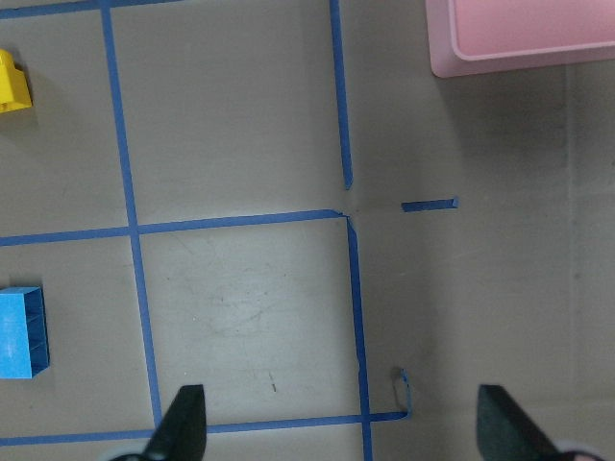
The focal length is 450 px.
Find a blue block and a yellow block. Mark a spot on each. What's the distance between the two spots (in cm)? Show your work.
Blue block: at (24, 352), depth ≈ 47.8 cm
Yellow block: at (13, 86), depth ≈ 45.2 cm
Offset in the image plane ≈ 27.8 cm
Depth offset = 47.8 − 45.2 = 2.6 cm
Straight-line distance = √(offset in the image plane² + depth offset²) = √(27.8² + 2.6²) = 27.9 cm
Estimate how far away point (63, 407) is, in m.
0.52
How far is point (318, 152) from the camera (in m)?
0.48
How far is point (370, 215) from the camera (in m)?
0.49
